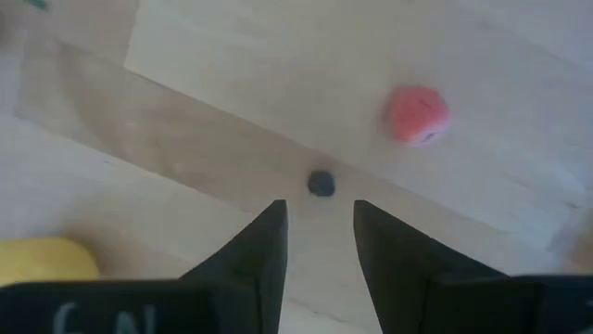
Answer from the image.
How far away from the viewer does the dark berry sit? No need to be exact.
around 17 centimeters

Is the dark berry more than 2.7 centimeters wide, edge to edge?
no

